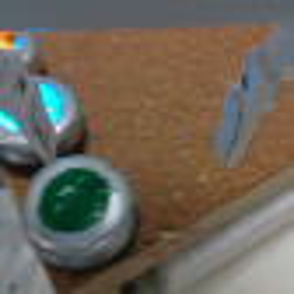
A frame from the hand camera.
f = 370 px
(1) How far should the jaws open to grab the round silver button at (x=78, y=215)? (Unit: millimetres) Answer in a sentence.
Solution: It's about 63 mm across.
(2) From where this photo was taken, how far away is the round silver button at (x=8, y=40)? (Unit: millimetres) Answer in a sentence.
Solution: I'd estimate 295 mm.
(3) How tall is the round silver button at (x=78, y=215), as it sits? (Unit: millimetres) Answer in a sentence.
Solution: It stands 42 mm high.
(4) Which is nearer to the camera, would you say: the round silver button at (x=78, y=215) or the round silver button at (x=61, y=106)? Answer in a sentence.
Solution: The round silver button at (x=78, y=215) is nearer.
